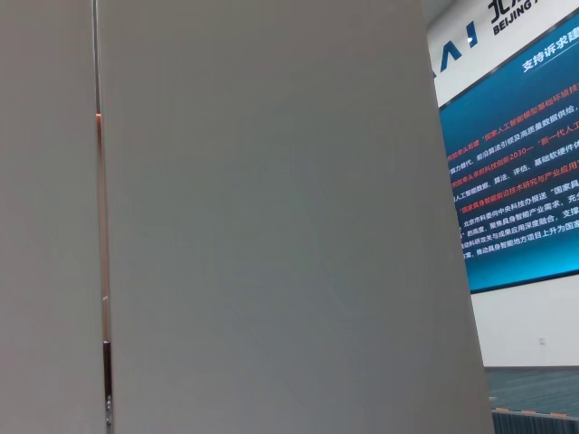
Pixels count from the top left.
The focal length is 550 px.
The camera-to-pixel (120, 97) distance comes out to 48.1 centimetres.
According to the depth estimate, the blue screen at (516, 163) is 588.2 centimetres from the camera.
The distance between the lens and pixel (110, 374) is 42.8 centimetres.
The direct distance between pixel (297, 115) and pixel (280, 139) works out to 3.5 centimetres.
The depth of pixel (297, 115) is 56.2 centimetres.
